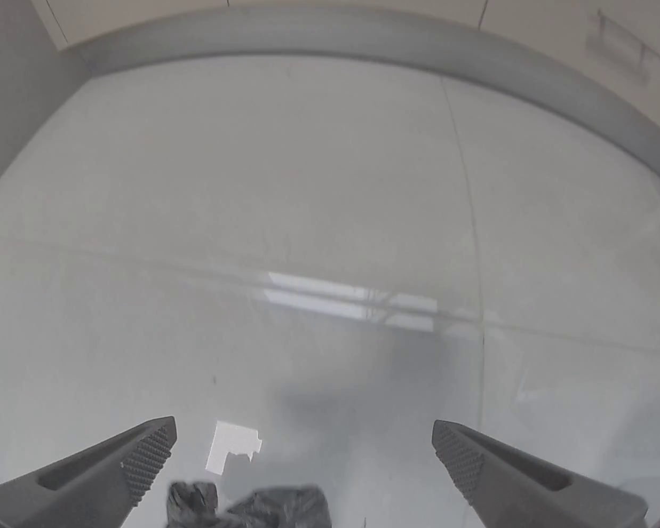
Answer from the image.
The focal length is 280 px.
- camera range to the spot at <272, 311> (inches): 8.5
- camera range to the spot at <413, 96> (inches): 15.4
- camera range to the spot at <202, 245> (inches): 9.5
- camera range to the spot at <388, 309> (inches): 8.8
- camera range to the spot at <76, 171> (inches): 11.4
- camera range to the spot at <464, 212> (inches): 11.1
